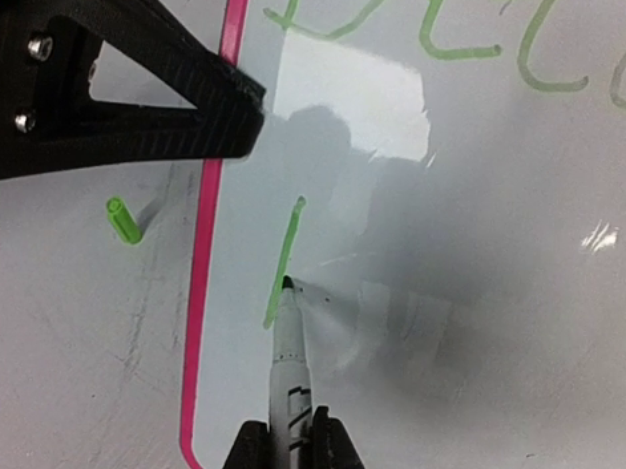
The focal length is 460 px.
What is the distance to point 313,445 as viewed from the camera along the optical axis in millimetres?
83

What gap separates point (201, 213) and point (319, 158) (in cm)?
4.4

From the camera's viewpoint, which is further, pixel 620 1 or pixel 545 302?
pixel 545 302

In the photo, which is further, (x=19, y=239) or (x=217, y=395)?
(x=19, y=239)

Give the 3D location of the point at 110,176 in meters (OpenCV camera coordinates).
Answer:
(-0.160, -0.046, 0.337)

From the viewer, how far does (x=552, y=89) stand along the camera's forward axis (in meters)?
0.100

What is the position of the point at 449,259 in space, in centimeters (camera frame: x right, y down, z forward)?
(3.8, 0.7, 12.3)

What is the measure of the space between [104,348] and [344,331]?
0.620 feet

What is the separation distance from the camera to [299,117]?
4.79 inches

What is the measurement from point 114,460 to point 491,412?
20.4 centimetres

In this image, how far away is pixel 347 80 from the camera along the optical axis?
114 millimetres

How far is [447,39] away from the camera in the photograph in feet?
0.339

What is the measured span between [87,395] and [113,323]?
0.164 ft

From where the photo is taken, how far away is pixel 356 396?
0.486 ft

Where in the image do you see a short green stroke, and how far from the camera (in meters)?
[286, 246], 0.137 meters

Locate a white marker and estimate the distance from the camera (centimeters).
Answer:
[290, 375], 10.4 centimeters

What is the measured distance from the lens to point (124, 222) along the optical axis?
27.6cm

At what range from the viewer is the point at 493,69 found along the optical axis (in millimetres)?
103
